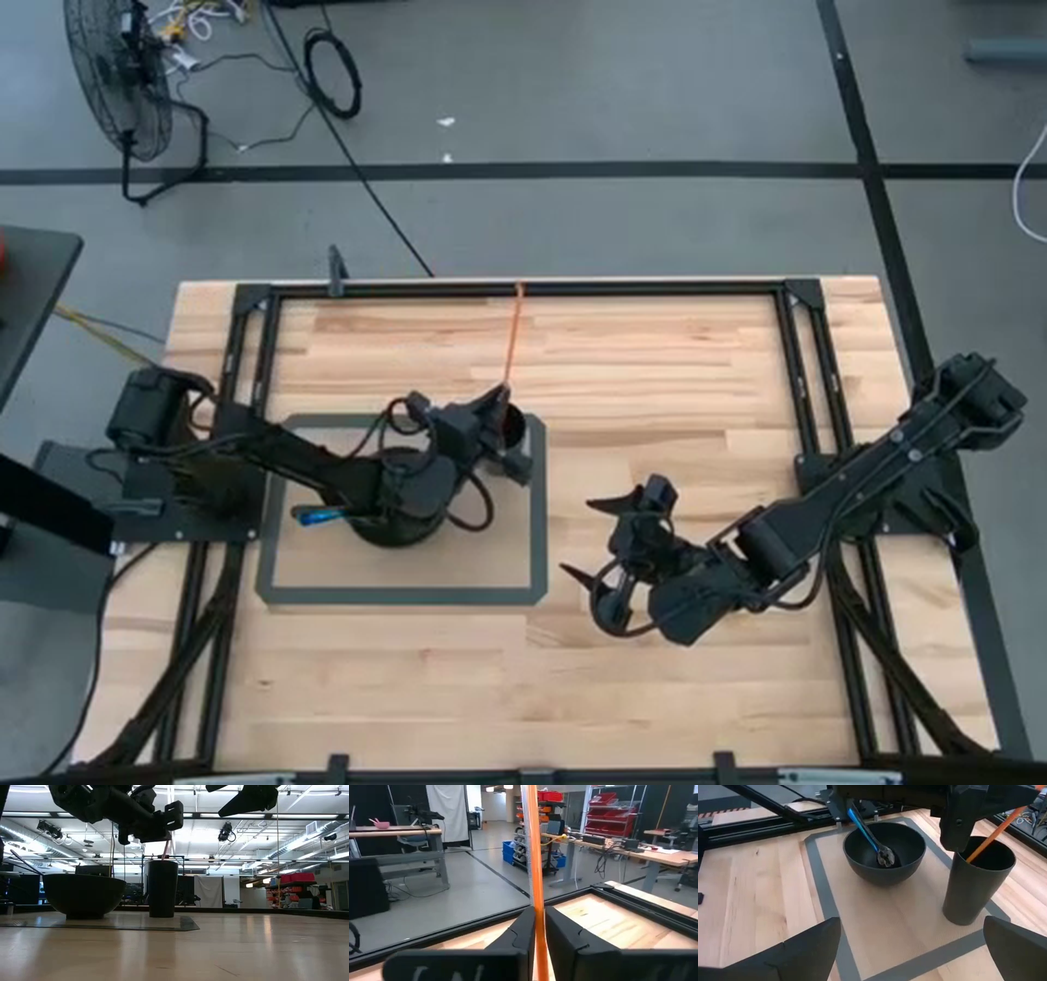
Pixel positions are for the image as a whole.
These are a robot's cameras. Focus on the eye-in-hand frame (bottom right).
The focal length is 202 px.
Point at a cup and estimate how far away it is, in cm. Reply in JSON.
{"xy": [975, 879], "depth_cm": 25.4}
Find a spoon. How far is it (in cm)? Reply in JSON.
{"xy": [865, 835], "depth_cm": 39.4}
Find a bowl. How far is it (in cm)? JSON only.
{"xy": [886, 875], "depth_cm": 32.5}
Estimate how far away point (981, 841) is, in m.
0.291
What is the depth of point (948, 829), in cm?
16.2
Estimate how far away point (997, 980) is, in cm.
27.8
